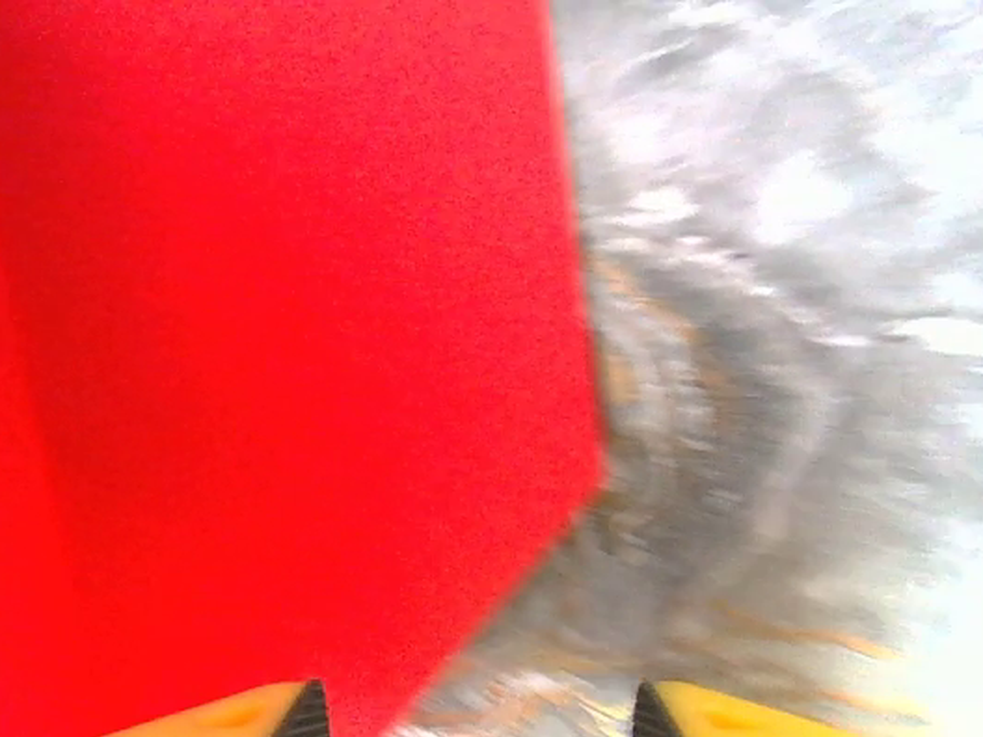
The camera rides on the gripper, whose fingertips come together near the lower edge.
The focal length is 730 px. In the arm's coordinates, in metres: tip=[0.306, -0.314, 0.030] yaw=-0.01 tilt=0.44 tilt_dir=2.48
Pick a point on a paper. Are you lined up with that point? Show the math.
Paper: at (237, 373)
Spot straight below the gripper: (508, 680)
Error right in the picture ≈ -0.039 m
Error up in the picture ≈ 0.043 m
Picture right, in the arm's axes = (cos(yaw), sin(yaw)) = (cos(-0.01), sin(-0.01)) = (1.000, -0.010)
Picture up, in the arm's axes = (-sin(yaw), cos(yaw)) = (0.010, 1.000)
Move = error right × picture right + error up × picture up = -0.039 × (1.000, -0.010) + 0.043 × (0.010, 1.000) = (-0.039, 0.043) m
New position = tip + move = (0.306, -0.314) + (-0.039, 0.043) = (0.267, -0.271) m
Length of the move = √((-0.039)² + 0.043²) = 0.058 m
Lined up (within 0.02 m)? 0.058 ≥ 0.02, so no
